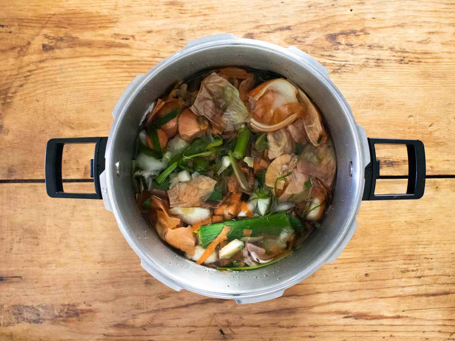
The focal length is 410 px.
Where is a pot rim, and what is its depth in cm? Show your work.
Location: (356, 160)
Opposite edges: (180, 51), (300, 280)
Size in pixels = √((300 - 180)² + (280 - 51)²) = 259 px
Real size ≈ 24.6 cm
Depth = focal length · real size / size in pixels = 410 · 24.6 / 259 = 38.9 cm
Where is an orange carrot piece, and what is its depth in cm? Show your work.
Location: (214, 244)
Opposite edges: (198, 263), (229, 226)
Size in pixels = √((229 - 198)² + (263 - 226)²) = 48 px
Real size ≈ 5.3 cm
Depth = focal length · real size / size in pixels = 410 · 5.3 / 48 = 45.3 cm
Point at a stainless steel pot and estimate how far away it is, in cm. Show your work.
Location: (318, 241)
Opposite edges: (45, 165), (422, 173)
Size in pixels = √((422 - 45)² + (173 - 165)²) = 377 px
Real size ≈ 37.2 cm
Depth = focal length · real size / size in pixels = 410 · 37.2 / 377 = 40.5 cm
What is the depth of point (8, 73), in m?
0.495
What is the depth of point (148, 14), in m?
0.477
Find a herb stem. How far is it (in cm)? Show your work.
Location: (256, 266)
Opposite edges: (216, 269), (292, 252)
Size in pixels = √((292 - 216)² + (269 - 252)²) = 78 px
Real size ≈ 8.5 cm
Depth = focal length · real size / size in pixels = 410 · 8.5 / 78 = 44.7 cm
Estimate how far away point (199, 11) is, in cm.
47.5
